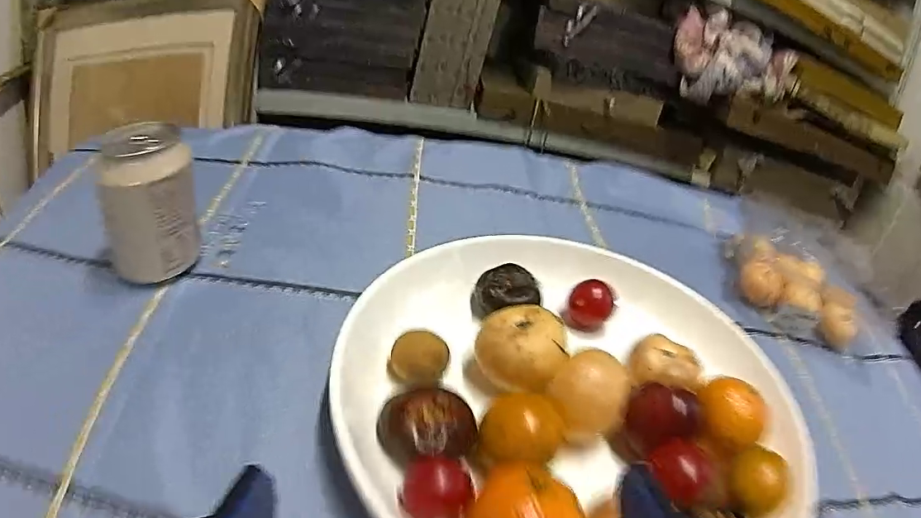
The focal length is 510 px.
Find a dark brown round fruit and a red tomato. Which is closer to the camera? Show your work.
Dark brown round fruit: at (429, 422), depth ≈ 21.2 cm
Red tomato: at (438, 486), depth ≈ 18.6 cm
Compare the depths: 18.6 < 21.2
Answer: red tomato
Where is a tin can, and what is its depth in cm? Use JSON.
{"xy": [145, 175], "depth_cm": 24.0}
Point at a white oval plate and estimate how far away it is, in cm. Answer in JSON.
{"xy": [425, 291], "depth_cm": 28.9}
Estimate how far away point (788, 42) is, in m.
1.02
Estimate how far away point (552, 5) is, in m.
1.01
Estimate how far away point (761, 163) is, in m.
1.15
